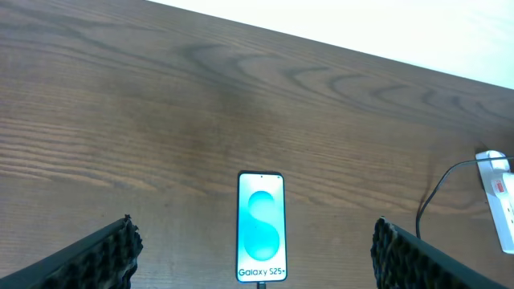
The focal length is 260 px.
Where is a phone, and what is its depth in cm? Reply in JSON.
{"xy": [261, 249], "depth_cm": 38.6}
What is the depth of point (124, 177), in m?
0.377
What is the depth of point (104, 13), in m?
0.461
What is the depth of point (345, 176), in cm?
47.3
